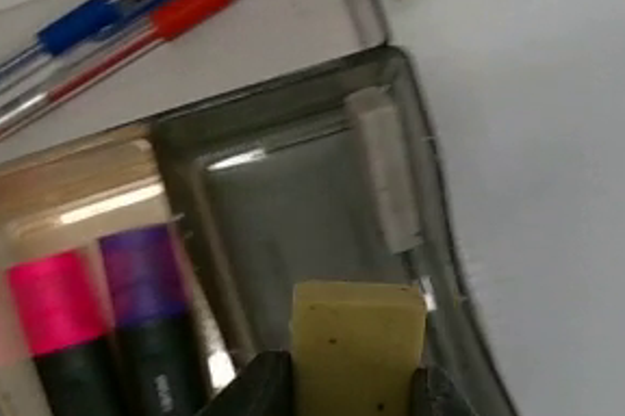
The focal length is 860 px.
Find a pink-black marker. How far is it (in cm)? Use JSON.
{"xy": [64, 352], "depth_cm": 29.1}
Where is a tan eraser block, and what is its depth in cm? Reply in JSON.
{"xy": [354, 336], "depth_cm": 13.8}
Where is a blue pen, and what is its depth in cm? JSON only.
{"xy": [16, 70], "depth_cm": 30.3}
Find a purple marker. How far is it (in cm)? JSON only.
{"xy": [152, 323], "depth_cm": 29.4}
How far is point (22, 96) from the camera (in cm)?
30.1
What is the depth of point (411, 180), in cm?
28.2
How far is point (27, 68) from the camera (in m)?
0.304
